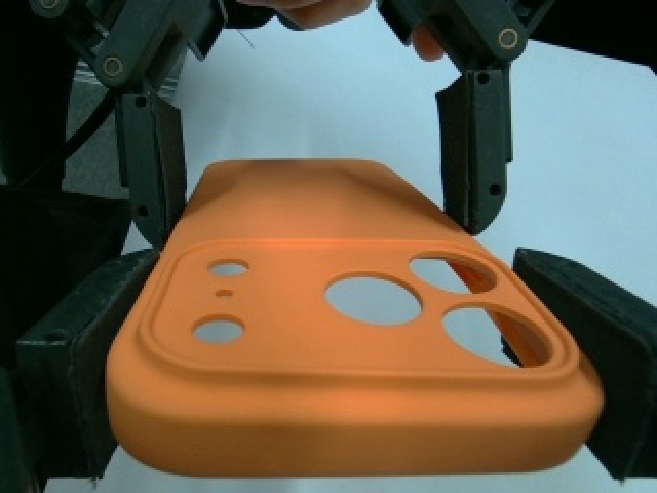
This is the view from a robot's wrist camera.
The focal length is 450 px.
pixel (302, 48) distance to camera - 37.5 cm
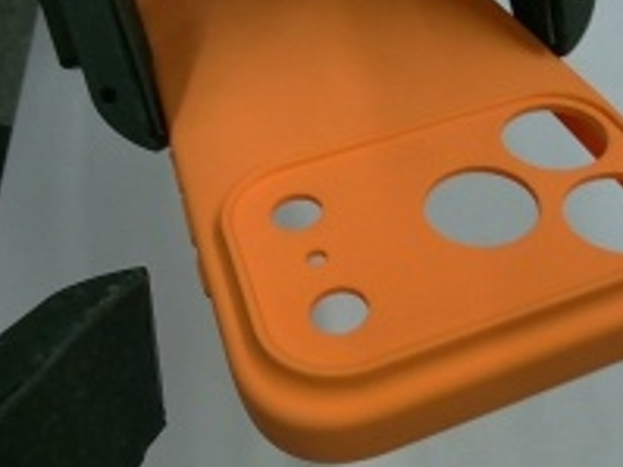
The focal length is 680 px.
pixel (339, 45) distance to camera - 13.9 cm
